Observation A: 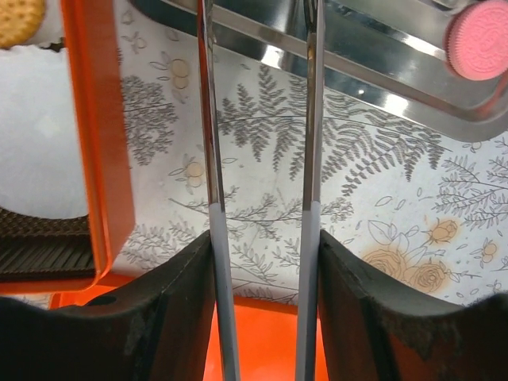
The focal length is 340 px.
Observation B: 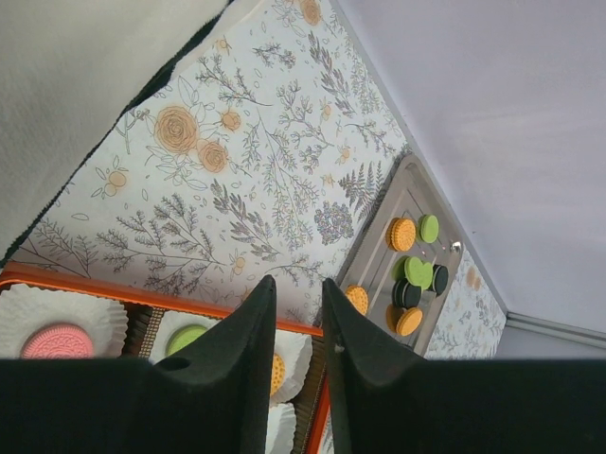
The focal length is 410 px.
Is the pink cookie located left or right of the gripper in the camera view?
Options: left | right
left

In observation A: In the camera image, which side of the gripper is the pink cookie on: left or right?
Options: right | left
right

